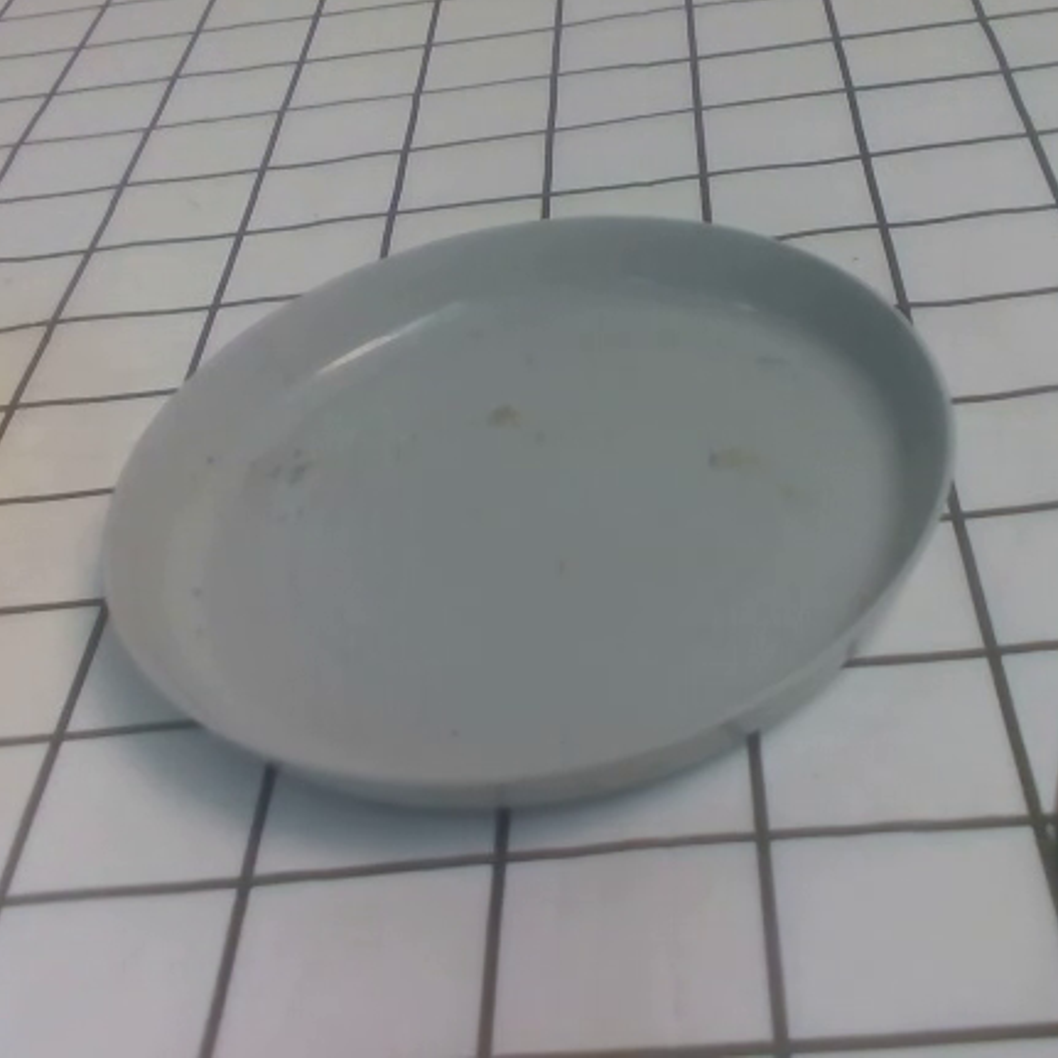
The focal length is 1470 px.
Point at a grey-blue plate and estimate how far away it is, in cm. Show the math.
Pixel: (521, 529)
Endpoints: (109, 513), (936, 513)
Size in the image = 936 - 109 = 827 px
Physical size ≈ 18.2 cm
Distance = focal length × physical size / size in the image = 1470 × 18.2 / 827 = 32.4 cm
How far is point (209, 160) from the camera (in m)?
0.48
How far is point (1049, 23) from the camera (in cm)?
49.0
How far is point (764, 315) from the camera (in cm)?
37.7
